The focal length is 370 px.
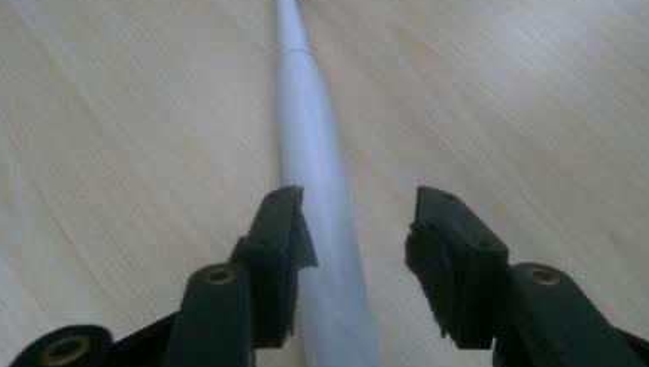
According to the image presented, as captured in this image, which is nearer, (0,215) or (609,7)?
(0,215)

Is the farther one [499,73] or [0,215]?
[499,73]

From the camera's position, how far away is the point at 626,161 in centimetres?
18.3

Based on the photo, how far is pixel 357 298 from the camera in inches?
4.78

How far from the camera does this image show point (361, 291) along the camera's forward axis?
0.416 feet

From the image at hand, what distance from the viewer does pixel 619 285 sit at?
16.1 centimetres

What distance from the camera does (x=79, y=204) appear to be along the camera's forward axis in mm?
148

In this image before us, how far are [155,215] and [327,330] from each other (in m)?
0.085

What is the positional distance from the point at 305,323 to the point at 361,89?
11.3 centimetres

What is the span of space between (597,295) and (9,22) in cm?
29.6

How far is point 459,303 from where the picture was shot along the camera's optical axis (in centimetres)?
7.4

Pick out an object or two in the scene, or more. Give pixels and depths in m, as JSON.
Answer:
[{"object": "toothbrush handle", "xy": [311, 157], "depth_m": 0.145}]

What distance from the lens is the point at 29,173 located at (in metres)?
0.150

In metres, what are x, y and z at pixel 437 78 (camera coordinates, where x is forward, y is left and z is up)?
(0.188, -0.058, 0.054)

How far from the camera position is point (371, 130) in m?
0.174

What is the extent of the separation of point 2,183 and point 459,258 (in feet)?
0.574

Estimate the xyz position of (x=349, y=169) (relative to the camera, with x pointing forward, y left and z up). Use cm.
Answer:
(16.6, -1.1, 0.6)

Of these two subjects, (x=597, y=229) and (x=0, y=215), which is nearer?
(x=0, y=215)
